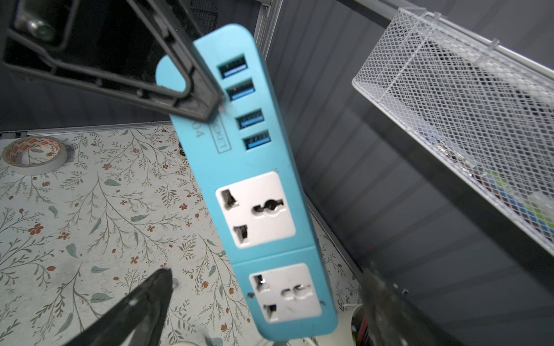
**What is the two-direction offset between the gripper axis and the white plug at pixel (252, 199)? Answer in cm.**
Left 0.9cm, then up 3.0cm.

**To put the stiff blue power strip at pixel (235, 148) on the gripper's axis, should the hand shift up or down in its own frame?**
Up.

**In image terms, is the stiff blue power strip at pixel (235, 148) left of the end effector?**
Yes.

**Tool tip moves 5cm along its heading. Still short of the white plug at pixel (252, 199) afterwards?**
No.

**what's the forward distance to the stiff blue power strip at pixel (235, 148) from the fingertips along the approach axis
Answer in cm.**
2.6cm.

